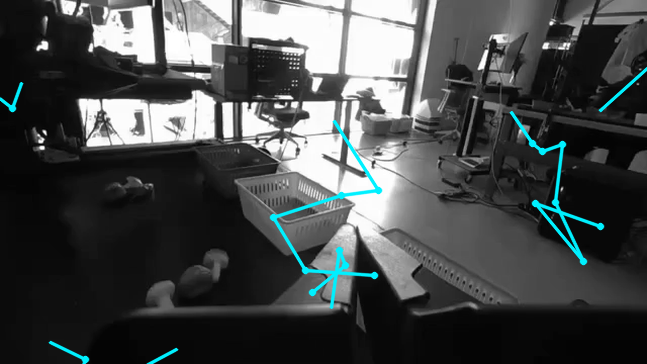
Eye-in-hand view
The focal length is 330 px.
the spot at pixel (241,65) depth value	2.4m
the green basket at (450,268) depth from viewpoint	0.3m
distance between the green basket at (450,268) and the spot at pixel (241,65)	2.4m
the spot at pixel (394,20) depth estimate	4.4m
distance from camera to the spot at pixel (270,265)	0.4m
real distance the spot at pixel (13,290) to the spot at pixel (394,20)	4.8m
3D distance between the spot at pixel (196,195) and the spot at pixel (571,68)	3.2m
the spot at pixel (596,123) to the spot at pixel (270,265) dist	2.7m
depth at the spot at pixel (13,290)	0.3m
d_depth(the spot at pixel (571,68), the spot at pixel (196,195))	2.1m
